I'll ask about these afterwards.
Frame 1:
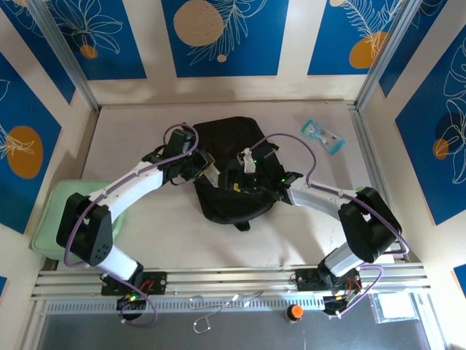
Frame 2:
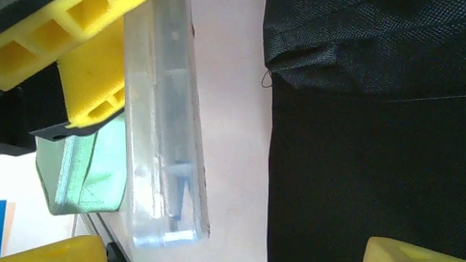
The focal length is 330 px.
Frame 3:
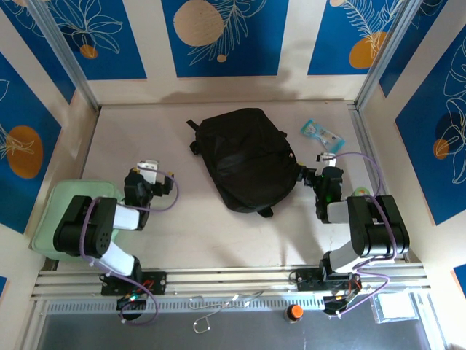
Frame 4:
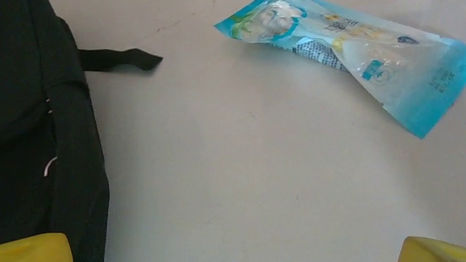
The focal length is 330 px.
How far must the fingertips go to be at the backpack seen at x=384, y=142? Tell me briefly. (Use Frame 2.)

About 9.3cm straight-line.

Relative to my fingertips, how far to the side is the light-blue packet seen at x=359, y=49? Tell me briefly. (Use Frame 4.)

8.4cm to the right, more or less.

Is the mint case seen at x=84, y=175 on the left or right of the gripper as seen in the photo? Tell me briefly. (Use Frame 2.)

Left, that's it.

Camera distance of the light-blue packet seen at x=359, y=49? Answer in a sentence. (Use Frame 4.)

It's 22.1cm away.

